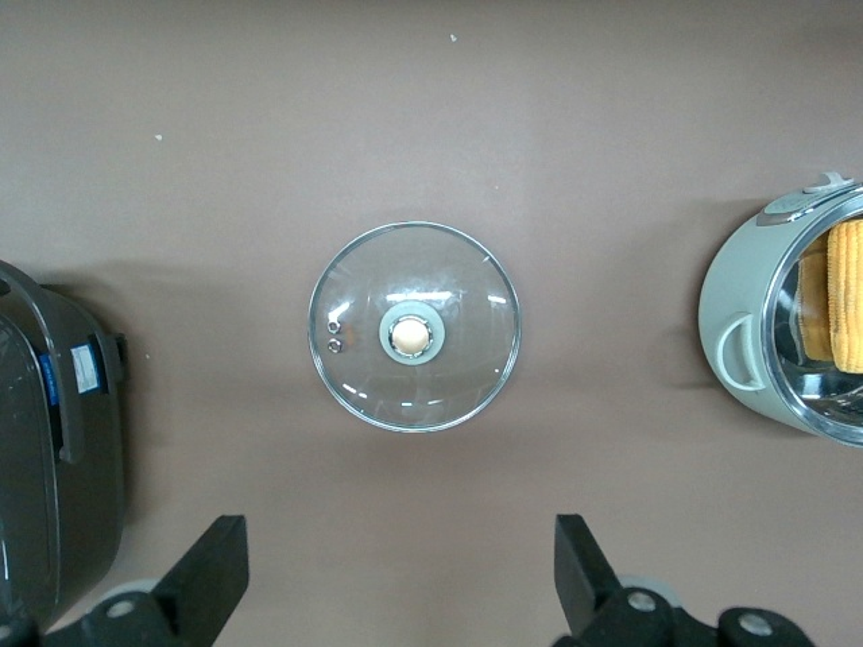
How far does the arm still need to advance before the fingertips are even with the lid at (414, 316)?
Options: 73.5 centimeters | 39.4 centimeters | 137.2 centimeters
39.4 centimeters
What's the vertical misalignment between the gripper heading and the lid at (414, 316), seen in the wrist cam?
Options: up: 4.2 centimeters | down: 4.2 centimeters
up: 4.2 centimeters
